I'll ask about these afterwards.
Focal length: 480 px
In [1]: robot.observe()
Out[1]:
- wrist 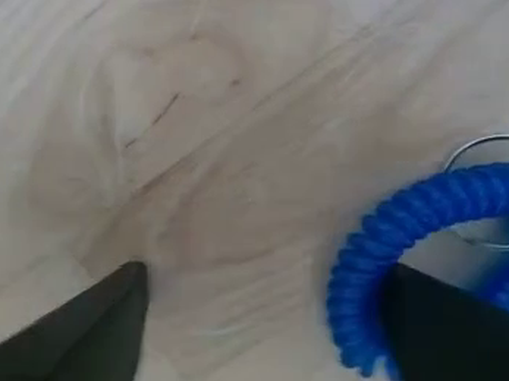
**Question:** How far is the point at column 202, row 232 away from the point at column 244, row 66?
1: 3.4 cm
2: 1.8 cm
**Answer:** 1

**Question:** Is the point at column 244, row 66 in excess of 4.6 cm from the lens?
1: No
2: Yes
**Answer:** 2

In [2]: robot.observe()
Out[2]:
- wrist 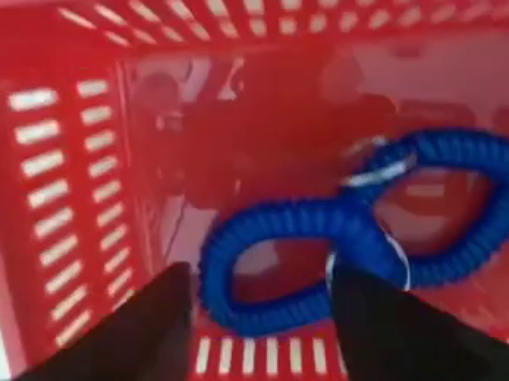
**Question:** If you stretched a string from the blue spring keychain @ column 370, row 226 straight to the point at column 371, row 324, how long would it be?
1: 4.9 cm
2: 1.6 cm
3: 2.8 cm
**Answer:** 1

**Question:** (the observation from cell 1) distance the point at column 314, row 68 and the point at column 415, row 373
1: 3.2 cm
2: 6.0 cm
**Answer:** 2

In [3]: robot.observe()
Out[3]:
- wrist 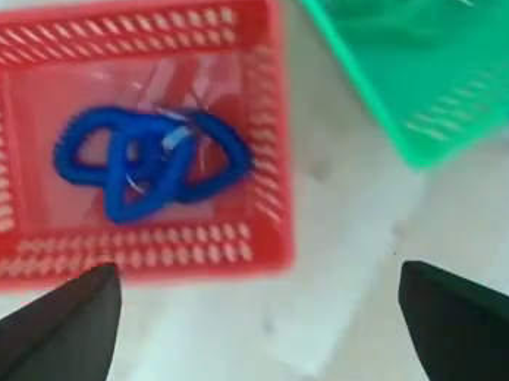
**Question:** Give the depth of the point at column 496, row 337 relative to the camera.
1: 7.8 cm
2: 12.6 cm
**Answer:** 1

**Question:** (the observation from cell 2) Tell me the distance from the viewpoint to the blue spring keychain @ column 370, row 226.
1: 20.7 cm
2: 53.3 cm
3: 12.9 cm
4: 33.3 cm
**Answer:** 3

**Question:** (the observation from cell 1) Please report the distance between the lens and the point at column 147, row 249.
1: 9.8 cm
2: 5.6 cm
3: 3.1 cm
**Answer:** 1

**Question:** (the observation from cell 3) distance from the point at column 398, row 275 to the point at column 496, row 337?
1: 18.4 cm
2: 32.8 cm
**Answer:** 1

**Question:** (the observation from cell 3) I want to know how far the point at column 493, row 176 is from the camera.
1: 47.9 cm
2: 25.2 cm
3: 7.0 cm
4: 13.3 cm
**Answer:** 2

